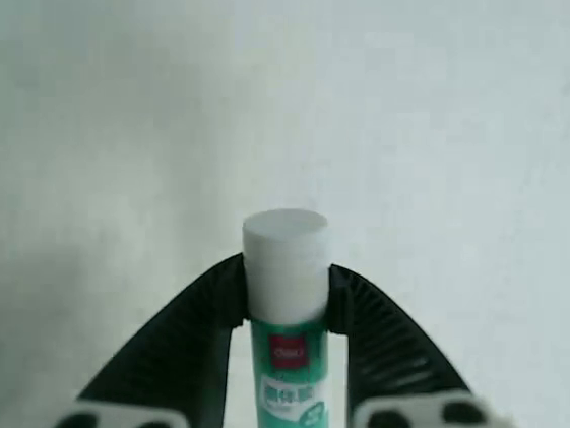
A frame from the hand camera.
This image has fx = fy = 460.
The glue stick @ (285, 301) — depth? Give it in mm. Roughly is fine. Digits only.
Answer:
121
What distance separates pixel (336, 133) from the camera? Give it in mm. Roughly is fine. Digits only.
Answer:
222
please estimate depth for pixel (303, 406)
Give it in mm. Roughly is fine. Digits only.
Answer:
129
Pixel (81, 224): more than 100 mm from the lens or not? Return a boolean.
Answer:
True
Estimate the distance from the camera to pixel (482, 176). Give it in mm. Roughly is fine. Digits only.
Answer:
232
